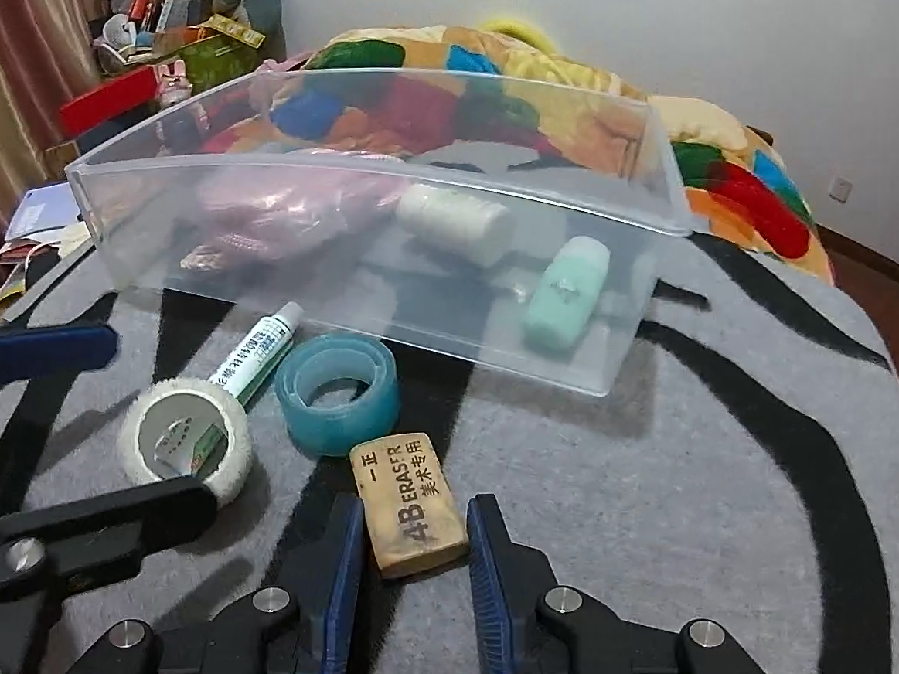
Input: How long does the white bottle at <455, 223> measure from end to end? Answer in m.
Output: around 0.034 m
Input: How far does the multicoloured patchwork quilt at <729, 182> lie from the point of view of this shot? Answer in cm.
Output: Around 46.5 cm.
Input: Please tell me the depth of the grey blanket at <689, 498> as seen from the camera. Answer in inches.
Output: The depth is 5.0 in.
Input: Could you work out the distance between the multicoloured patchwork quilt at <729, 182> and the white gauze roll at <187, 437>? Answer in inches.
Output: ~25.5 in
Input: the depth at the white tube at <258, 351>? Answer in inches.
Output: It's roughly 6.4 in from the lens.
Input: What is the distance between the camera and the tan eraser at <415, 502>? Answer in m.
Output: It's roughly 0.123 m from the lens.
